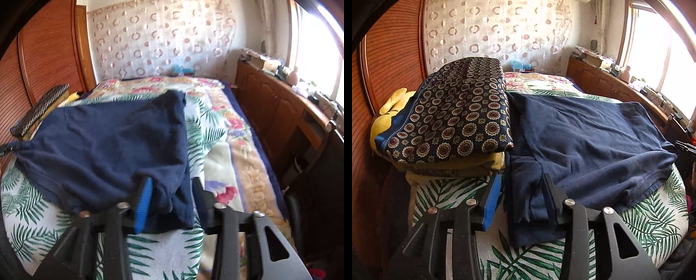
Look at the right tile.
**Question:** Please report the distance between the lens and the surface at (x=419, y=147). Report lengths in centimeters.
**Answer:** Roughly 11.4 centimeters

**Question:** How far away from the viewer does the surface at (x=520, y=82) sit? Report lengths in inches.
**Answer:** Roughly 43.8 inches

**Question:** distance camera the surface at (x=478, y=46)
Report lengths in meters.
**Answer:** Roughly 1.432 meters

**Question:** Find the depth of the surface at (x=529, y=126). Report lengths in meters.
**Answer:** Roughly 0.221 meters

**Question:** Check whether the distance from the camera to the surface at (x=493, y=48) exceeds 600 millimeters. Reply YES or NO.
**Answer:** YES

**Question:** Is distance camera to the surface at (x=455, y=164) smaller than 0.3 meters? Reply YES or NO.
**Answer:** YES

